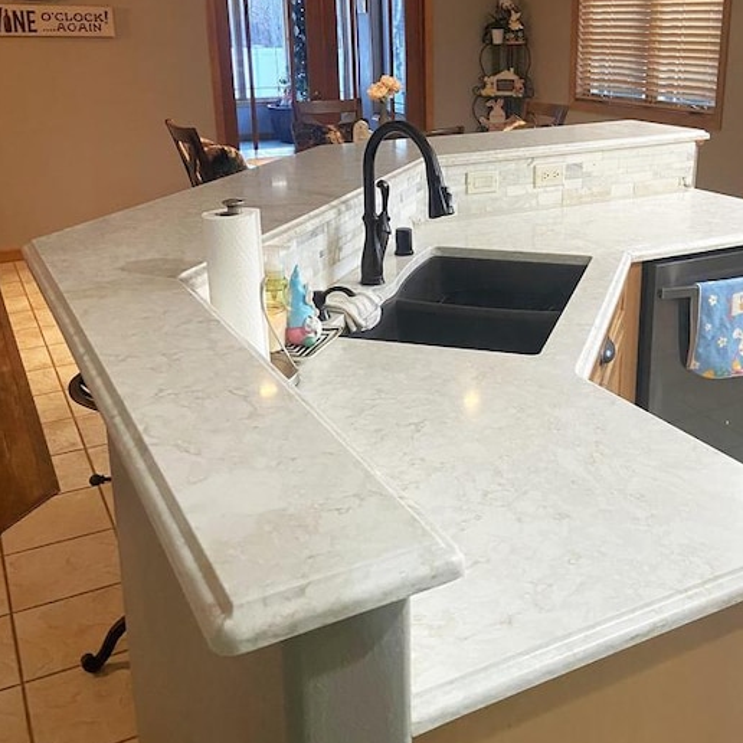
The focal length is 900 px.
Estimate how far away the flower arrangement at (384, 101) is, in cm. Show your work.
Endpoints: (384, 75), (384, 122)
Physical size ~ 23.8 cm
Size in pixels = 122 - 75 = 47 px
Depth = focal length * physical size / size in pixels = 900 * 23.8 / 47 = 455.7 cm
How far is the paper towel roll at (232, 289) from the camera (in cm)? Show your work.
Endpoints: (240, 203), (250, 347)
Physical size ~ 22.3 cm
Size in pixels = sqrt((250 - 240)**2 + (347 - 203)**2) = 144 px
Depth = focal length * physical size / size in pixels = 900 * 22.3 / 144 = 139.4 cm
